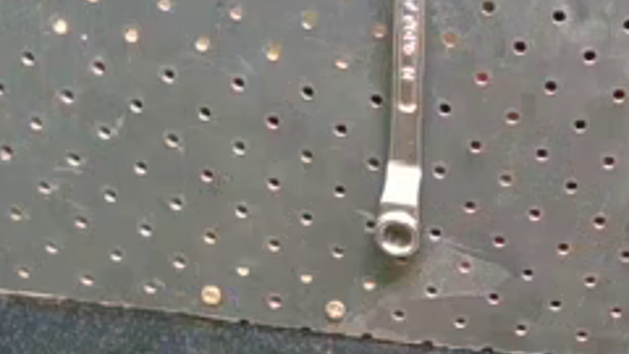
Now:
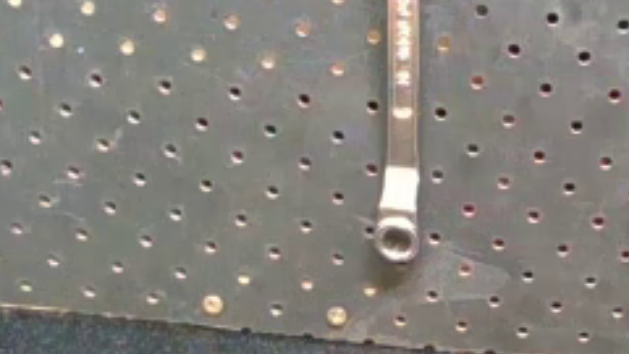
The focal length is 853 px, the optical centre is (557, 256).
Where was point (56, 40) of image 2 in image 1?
[60, 26]
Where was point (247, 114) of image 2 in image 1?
[250, 105]
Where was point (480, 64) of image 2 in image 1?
[486, 60]
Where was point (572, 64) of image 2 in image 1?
[577, 63]
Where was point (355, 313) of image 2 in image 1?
[353, 307]
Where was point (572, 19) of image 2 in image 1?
[579, 18]
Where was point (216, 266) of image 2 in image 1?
[214, 256]
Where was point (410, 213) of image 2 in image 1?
[411, 208]
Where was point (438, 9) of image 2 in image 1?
[445, 4]
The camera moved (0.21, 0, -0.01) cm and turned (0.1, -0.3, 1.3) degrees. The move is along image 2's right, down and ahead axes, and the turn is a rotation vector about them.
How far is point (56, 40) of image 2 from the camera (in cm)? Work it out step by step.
Match in image 1: (60, 26)
Lens distortion: small
Without the rotation = (60, 26) rotated by (-0.1, 0.3, -1.3) degrees = (61, 40)
Disparity in x = 61 - 56 = 5 px, too small to triangulate
Depth ≈ 30.8 cm
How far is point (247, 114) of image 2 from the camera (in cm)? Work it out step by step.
Match in image 1: (250, 105)
Lens distortion: small
Without the rotation = (250, 105) rotated by (-0.1, 0.3, -1.3) degrees = (252, 114)
Disparity in x = 252 - 247 = 5 px, too small to triangulate
Depth ≈ 32.0 cm
